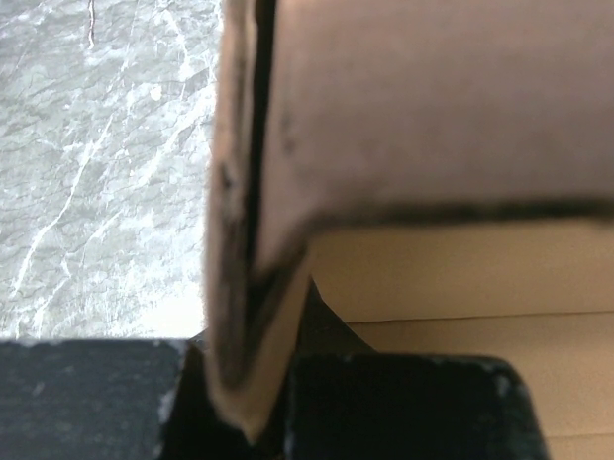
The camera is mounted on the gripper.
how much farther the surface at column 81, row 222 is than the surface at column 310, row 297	14.1 cm
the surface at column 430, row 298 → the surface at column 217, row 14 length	25.5 cm
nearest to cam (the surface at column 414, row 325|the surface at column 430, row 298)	The surface at column 430, row 298
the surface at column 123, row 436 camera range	3.0 cm
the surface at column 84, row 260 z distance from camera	24.4 cm
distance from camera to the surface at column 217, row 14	28.7 cm
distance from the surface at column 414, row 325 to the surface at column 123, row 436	18.6 cm
